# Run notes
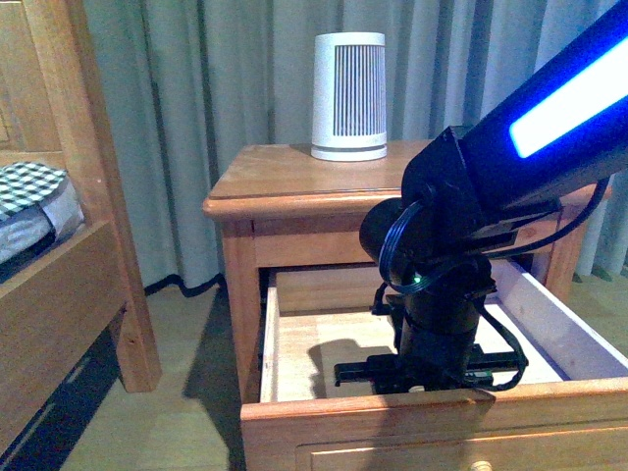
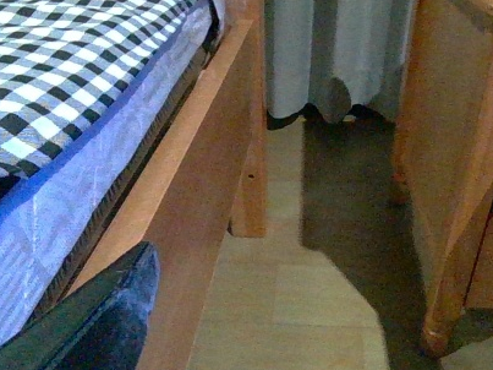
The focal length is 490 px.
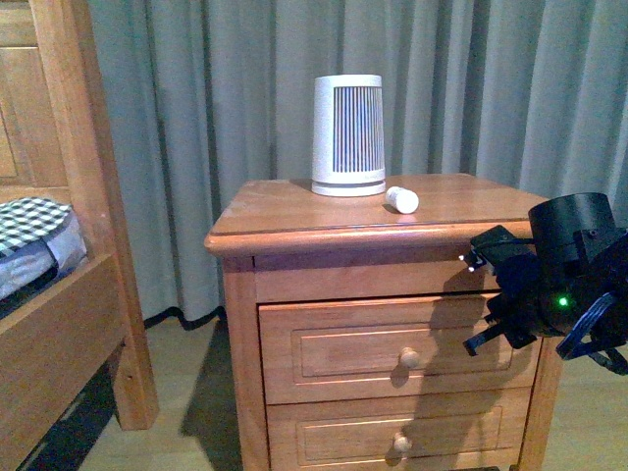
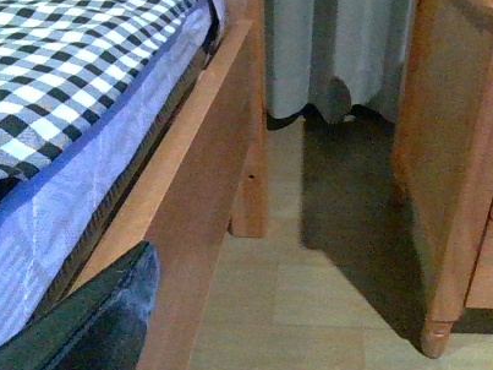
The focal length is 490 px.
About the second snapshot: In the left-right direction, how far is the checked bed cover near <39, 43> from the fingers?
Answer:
Something like 163 millimeters left.
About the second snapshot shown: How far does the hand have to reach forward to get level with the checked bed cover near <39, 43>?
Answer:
199 millimeters more.
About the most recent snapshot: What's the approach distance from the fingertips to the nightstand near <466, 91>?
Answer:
Around 379 millimeters to go.
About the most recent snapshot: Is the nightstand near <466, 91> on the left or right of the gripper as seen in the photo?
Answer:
Looks like right.
